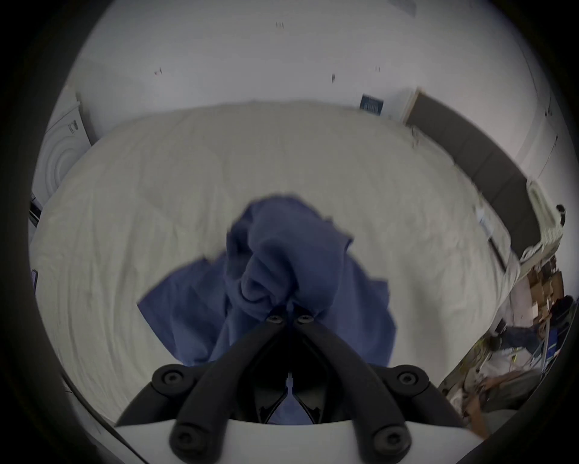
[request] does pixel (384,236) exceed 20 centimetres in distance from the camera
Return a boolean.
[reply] True
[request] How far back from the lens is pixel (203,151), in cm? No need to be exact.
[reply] Maybe 35 centimetres.
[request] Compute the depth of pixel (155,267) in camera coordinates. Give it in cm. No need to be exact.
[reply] About 19 centimetres from the camera.
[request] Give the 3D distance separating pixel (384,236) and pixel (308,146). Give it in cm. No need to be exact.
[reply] Estimated: 29 centimetres.
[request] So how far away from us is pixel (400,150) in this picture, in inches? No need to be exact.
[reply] Roughly 20 inches.
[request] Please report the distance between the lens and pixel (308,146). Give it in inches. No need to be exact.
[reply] 16 inches or so.
